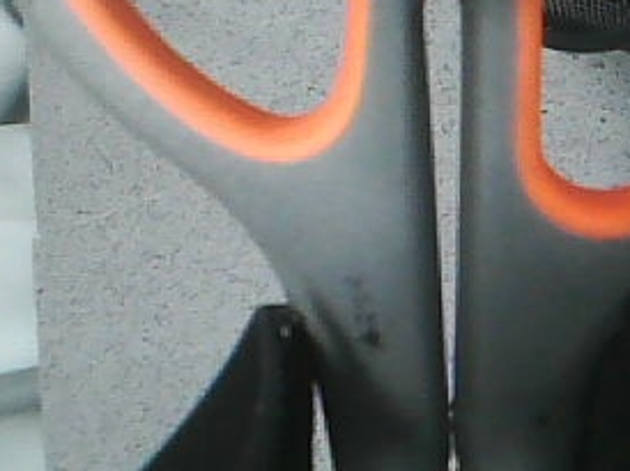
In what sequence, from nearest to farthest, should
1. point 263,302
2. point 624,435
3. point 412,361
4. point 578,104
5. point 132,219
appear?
point 624,435 < point 412,361 < point 578,104 < point 263,302 < point 132,219

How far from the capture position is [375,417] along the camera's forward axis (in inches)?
4.63

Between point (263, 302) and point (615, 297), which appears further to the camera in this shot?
point (263, 302)

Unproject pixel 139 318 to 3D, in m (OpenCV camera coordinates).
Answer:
(-0.080, 0.037, 0.550)

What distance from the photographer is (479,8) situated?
0.333 ft

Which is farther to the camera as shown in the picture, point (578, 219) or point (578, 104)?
point (578, 104)

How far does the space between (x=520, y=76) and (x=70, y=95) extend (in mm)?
517

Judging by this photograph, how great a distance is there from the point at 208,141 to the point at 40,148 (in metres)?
0.518

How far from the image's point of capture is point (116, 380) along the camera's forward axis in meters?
0.559

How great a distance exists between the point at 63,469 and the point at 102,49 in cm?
49.9

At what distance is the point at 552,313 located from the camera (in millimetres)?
112

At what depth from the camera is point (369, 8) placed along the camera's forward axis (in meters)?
0.100

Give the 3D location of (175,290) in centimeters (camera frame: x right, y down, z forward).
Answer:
(-6.2, 2.4, 53.4)

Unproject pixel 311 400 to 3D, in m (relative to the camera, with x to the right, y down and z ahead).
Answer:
(0.000, 0.014, 0.098)

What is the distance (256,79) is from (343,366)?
40.0 cm

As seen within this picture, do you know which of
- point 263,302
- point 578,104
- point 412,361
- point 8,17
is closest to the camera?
point 412,361

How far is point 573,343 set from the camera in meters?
0.113

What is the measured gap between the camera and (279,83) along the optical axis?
496 mm

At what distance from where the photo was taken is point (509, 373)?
0.378 feet

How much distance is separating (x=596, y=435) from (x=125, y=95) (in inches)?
2.13

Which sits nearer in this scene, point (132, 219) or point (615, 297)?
point (615, 297)

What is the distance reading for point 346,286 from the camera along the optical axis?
0.366 feet
